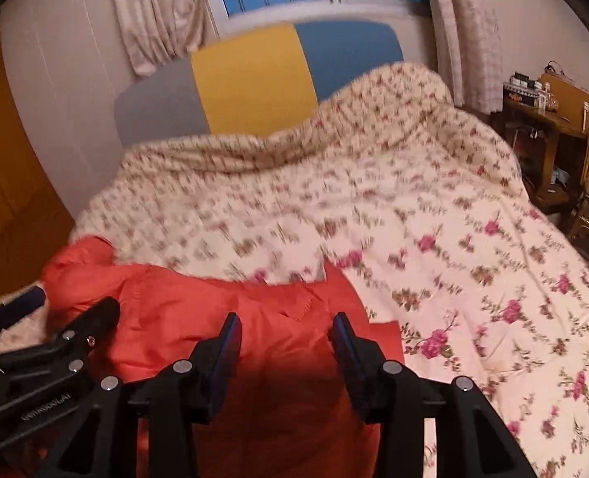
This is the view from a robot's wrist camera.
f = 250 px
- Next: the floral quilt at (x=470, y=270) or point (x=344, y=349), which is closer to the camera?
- point (x=344, y=349)
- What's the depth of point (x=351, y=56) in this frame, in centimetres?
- 74.6 cm
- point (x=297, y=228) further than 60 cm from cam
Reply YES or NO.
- NO
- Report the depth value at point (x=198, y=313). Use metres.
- 0.131 m
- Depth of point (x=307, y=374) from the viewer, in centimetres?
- 12.4 cm
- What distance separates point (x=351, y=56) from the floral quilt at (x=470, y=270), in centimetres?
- 88.5 cm
